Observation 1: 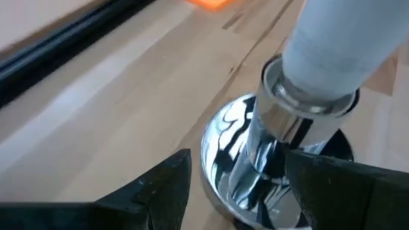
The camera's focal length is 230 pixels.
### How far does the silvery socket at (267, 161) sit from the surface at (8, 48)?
273 mm.

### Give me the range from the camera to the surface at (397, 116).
182 mm.

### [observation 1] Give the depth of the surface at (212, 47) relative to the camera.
235 mm.

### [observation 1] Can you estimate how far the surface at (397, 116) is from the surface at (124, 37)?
260 mm.

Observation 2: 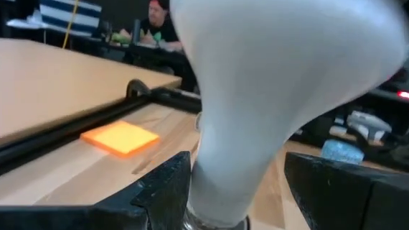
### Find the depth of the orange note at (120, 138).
325 mm.

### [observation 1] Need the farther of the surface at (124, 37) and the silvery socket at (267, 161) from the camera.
The surface at (124, 37).

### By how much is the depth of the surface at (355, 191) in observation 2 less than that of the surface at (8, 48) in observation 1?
176 mm.

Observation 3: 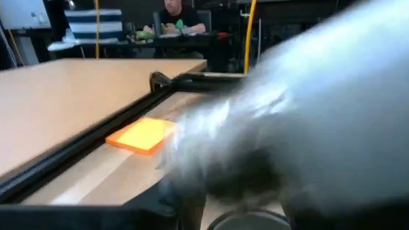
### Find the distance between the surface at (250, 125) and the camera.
60 mm.

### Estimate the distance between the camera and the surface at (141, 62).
912 mm.

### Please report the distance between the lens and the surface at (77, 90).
584 mm.

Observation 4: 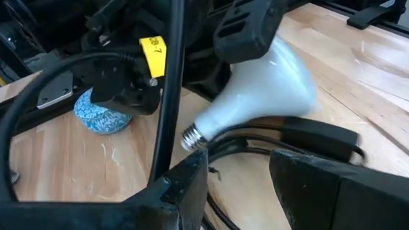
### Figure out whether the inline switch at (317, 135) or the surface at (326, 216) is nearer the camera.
The surface at (326, 216).

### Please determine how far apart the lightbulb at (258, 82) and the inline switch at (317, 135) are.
65 mm.

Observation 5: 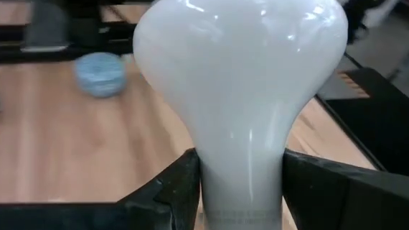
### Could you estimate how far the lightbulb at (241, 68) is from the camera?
83 mm.

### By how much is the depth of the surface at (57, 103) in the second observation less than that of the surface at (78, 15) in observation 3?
1504 mm.

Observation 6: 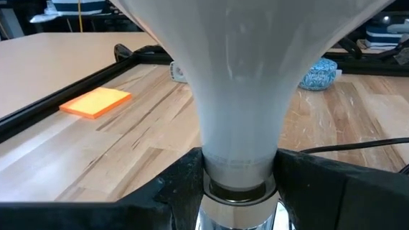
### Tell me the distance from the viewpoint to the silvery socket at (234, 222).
95 mm.

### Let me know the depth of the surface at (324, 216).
68 mm.

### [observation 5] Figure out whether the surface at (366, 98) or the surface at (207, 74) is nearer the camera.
The surface at (207, 74).

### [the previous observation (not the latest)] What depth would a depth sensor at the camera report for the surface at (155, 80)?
96 mm.

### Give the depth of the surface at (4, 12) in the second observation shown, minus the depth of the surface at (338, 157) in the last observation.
2759 mm.

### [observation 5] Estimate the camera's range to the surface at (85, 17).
334 mm.

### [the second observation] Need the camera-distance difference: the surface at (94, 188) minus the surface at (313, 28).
162 mm.

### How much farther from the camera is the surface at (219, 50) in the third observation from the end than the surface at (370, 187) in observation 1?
93 mm.

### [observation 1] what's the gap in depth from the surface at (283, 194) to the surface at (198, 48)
101 mm.

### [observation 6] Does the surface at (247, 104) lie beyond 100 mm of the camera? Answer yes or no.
No.

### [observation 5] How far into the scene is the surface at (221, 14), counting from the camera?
80 mm.

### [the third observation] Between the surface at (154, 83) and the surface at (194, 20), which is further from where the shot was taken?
The surface at (194, 20).

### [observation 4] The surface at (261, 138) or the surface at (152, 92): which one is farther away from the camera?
The surface at (261, 138).

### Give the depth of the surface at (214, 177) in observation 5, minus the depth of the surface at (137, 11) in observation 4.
-69 mm.

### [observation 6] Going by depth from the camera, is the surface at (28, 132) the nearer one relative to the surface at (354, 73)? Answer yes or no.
Yes.

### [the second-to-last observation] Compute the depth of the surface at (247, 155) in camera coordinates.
89 mm.

